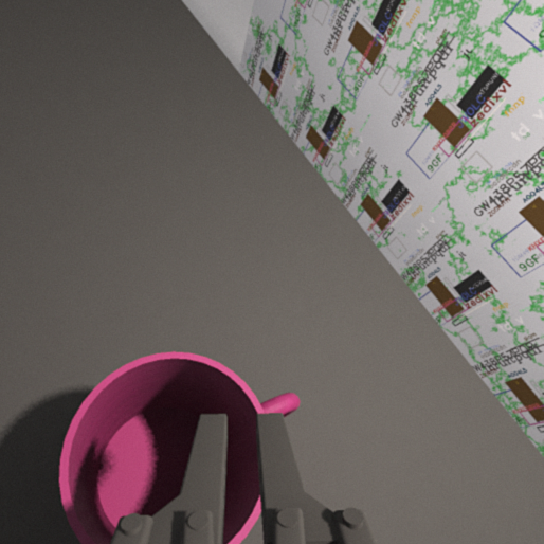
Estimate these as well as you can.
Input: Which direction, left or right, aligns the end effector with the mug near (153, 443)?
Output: Looks like left.
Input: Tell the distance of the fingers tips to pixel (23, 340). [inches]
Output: Pixel (23, 340) is 8.2 in away.
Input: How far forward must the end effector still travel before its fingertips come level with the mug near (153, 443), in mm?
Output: The mug near (153, 443) is 101 mm ahead.
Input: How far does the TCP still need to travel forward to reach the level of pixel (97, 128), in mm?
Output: It's 308 mm.
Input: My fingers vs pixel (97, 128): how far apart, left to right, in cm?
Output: I'd say 14.5 cm to the left.
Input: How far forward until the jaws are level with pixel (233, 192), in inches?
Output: 11.3 in.
